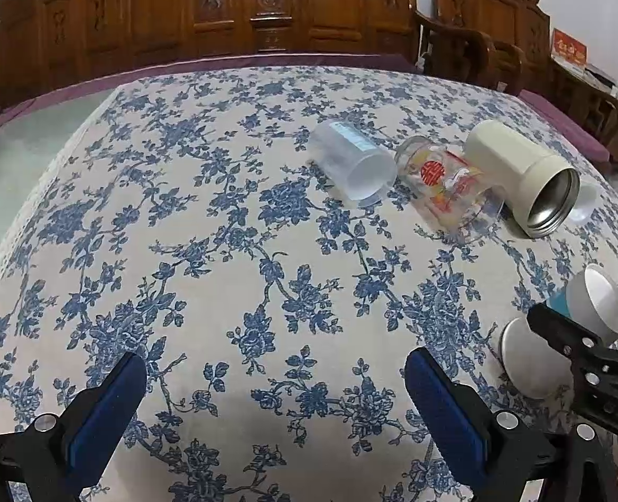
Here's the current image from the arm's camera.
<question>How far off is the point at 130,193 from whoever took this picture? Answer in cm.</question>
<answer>30.1cm</answer>
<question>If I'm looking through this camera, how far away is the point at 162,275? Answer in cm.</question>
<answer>23.4cm</answer>
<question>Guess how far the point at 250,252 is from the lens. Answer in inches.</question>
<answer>10.1in</answer>
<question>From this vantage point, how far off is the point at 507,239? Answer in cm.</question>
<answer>29.2cm</answer>
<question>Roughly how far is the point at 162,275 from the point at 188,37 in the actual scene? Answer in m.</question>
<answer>1.219m</answer>
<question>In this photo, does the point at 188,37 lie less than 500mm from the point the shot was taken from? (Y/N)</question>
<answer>N</answer>
